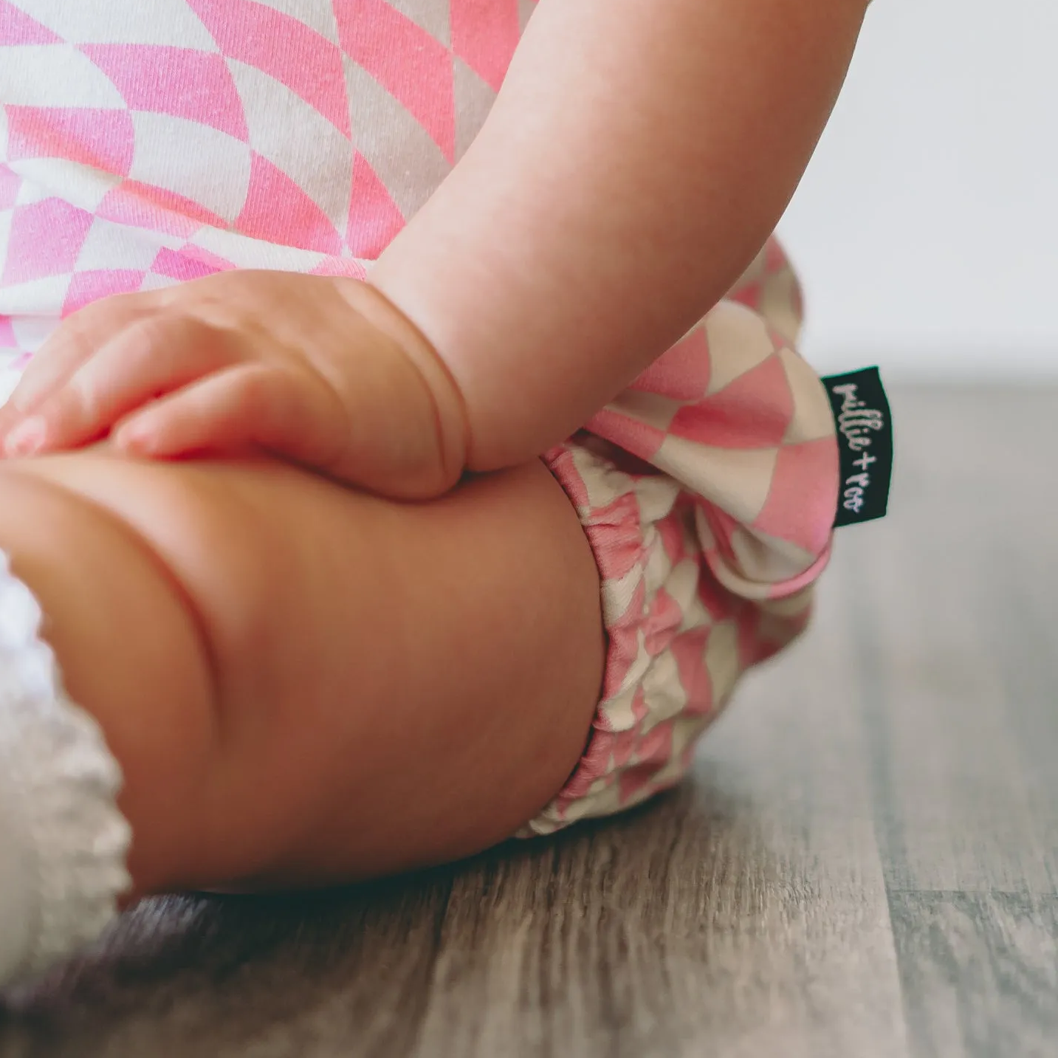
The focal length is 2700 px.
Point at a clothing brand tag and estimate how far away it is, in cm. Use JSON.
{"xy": [861, 444], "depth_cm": 52.9}
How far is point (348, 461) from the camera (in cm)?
41.4
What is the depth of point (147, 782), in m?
0.36
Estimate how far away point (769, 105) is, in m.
0.45
